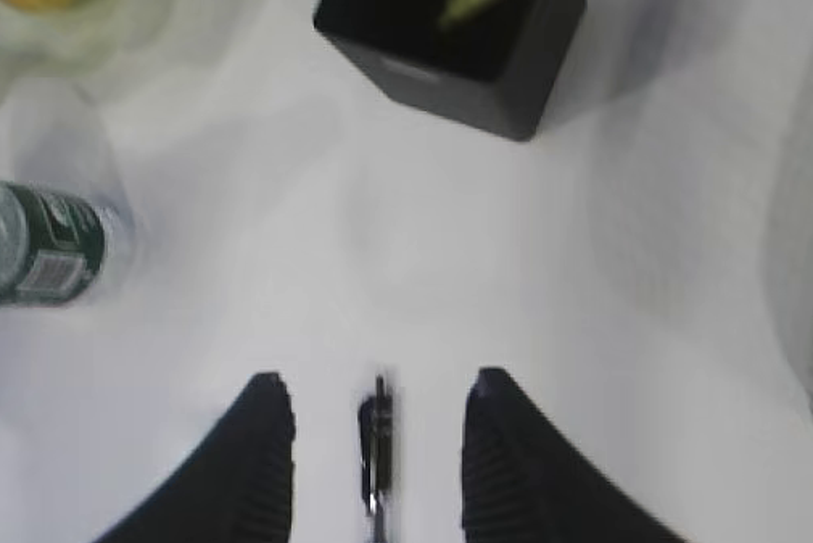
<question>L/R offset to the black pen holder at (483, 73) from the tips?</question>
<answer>It's 0.042 m right.</answer>
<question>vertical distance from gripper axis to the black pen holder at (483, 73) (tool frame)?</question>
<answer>It's 0.010 m up.</answer>
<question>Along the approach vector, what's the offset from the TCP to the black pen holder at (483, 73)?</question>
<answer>The black pen holder at (483, 73) is 0.165 m ahead.</answer>
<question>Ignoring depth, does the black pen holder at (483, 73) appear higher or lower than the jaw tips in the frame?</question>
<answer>In the frame, the black pen holder at (483, 73) appears higher than the jaw tips.</answer>
